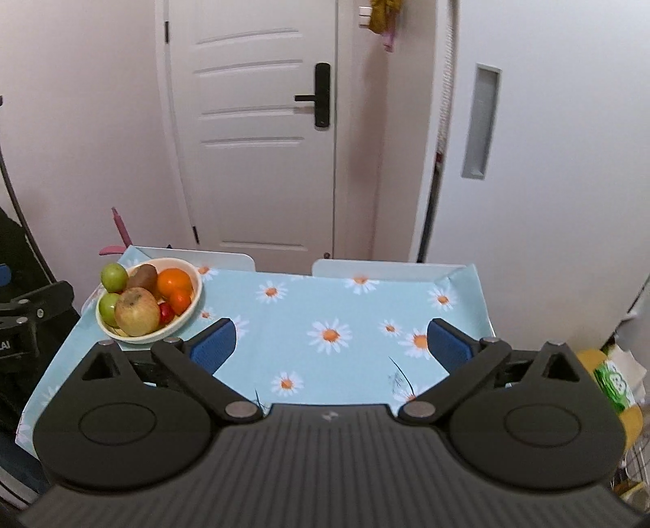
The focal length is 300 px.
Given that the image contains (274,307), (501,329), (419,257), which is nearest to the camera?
(274,307)

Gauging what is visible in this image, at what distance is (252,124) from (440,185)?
3.281 ft

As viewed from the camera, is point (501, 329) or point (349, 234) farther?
point (349, 234)

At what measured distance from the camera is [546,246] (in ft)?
1.779

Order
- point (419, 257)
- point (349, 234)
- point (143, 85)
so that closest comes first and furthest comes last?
point (419, 257)
point (143, 85)
point (349, 234)

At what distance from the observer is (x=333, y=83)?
110.0cm

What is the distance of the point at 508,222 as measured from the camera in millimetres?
521

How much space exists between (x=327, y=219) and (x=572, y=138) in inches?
45.80

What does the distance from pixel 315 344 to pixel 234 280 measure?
0.199m

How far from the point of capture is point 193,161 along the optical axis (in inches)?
52.71

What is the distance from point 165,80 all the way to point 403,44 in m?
1.102

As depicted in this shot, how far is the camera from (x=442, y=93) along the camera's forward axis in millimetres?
405

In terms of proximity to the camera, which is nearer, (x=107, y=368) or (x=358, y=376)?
(x=107, y=368)

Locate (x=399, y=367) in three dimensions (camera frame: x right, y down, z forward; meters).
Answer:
(0.096, 0.159, 0.379)

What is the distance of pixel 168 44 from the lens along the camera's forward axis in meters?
1.001

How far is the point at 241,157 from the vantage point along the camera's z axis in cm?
131.6

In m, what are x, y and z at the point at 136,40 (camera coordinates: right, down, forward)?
(-0.810, -0.886, 0.850)

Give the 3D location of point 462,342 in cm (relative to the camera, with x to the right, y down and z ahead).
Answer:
(4.8, 3.3, 9.8)

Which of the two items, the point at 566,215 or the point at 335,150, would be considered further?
the point at 335,150

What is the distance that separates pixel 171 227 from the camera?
1421mm

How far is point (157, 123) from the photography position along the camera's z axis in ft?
3.848

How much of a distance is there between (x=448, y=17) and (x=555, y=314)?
0.774 metres

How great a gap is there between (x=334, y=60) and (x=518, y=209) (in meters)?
0.934
